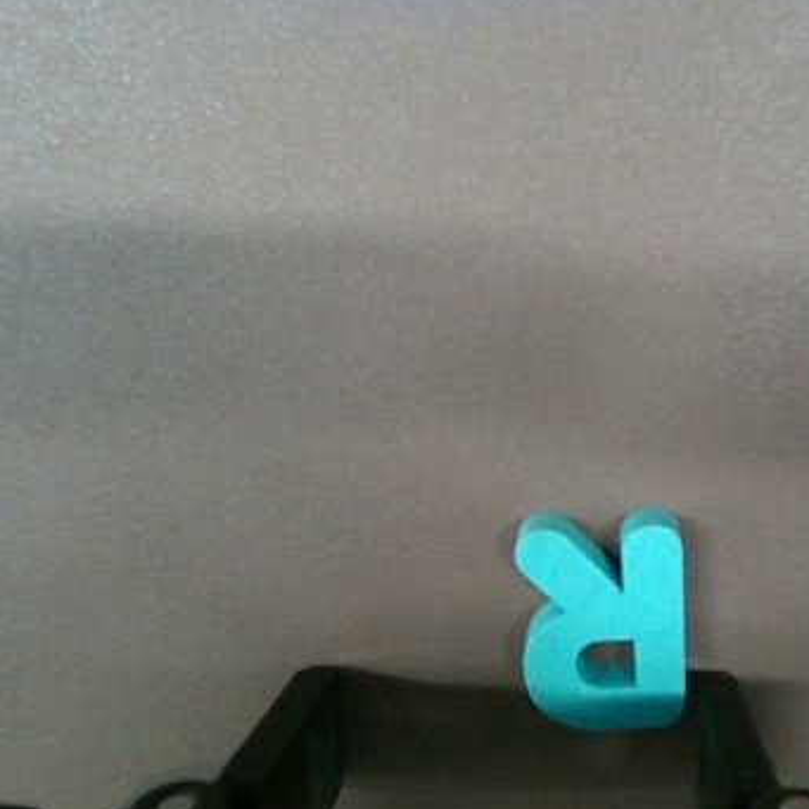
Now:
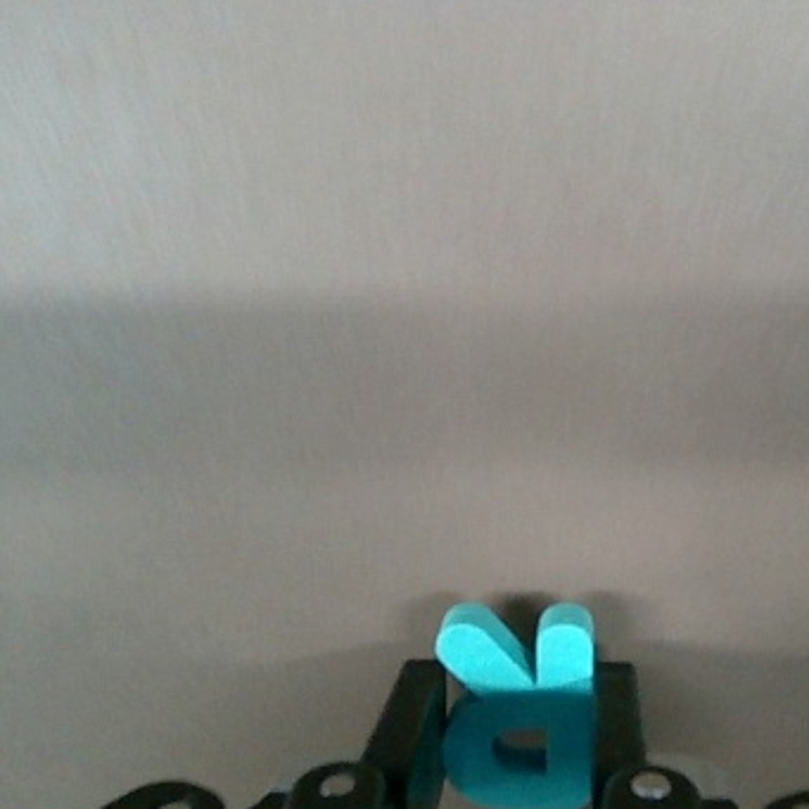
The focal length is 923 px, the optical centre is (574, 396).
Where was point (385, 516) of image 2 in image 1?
[407, 317]
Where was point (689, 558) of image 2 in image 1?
[766, 390]
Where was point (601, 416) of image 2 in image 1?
[672, 209]
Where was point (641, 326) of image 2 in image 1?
[729, 98]
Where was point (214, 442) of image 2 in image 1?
[208, 216]
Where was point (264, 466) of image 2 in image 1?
[266, 249]
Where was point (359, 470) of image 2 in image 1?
[379, 260]
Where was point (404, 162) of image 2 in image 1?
out of view
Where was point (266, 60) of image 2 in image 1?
out of view
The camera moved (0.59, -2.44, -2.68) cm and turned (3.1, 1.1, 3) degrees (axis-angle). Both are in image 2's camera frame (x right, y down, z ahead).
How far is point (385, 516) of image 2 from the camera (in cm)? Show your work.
Match in image 1: (407, 317)
Lens distortion: small
With the camera's turn undone = (407, 317) rotated by (-3.1, -1.1, -3) degrees = (387, 376)
Parallax in y = 376 - 516 = -140 px
Pixels from centre = 376 - 396 = -20 px
Depth = (focal length × move down - pixels from centre × move ahead) / parallax = (923 × (-2.44) - (-20) × (-2.68)) / (-140) = (-2252.12 - 53.6) / (-140) = -2305.72 / (-140) = 16.5 cm
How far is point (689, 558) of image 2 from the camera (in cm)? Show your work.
Match in image 1: (766, 390)
Lens distortion: small
With the camera's turn undone = (766, 390) rotated by (-3.1, -1.1, -3) degrees = (748, 430)
Parallax in y = 430 - 558 = -128 px
Pixels from centre = 430 - 396 = 34 px
Depth = (focal length × move down - pixels from centre × move ahead) / parallax = (923 × (-2.44) - 34 × (-2.68)) / (-128) = (-2252.12 - (-91.12)) / (-128) = -2161 / (-128) = 16.9 cm
